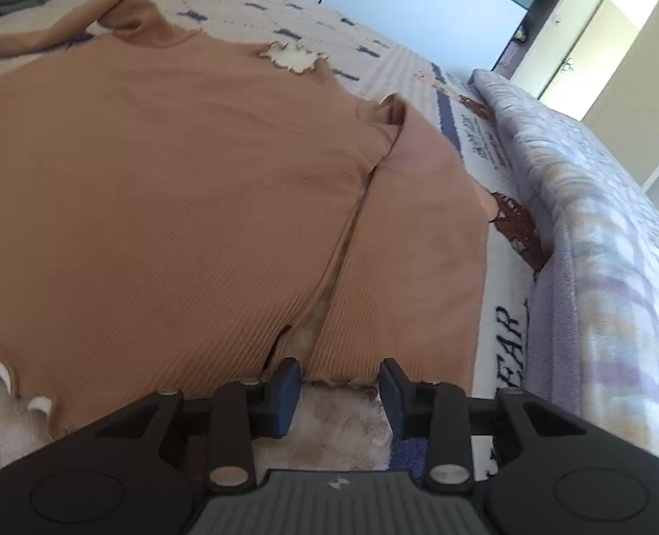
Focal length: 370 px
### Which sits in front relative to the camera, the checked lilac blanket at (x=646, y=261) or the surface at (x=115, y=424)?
The surface at (x=115, y=424).

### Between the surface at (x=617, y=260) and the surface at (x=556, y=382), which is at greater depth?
The surface at (x=617, y=260).

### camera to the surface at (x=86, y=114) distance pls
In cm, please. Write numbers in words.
Twenty-two centimetres.

